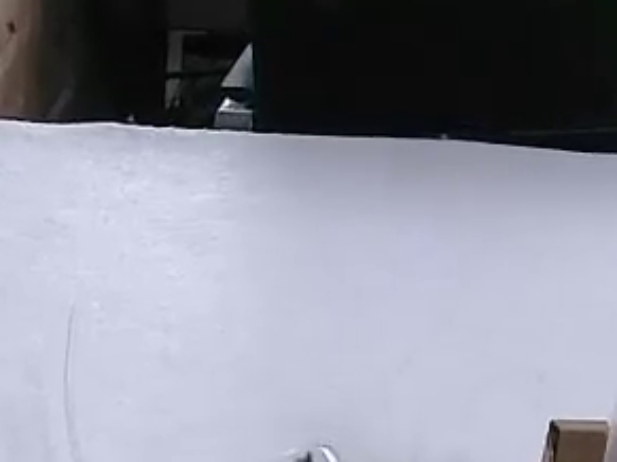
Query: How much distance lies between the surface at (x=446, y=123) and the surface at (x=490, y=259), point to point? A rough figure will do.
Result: 29 cm
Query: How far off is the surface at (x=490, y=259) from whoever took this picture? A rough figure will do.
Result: 45 cm
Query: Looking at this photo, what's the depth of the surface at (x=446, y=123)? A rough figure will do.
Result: 72 cm
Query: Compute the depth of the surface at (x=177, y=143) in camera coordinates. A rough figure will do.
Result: 54 cm
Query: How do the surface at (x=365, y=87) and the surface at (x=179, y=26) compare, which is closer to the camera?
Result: the surface at (x=365, y=87)
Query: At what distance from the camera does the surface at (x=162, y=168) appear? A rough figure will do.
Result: 52 cm
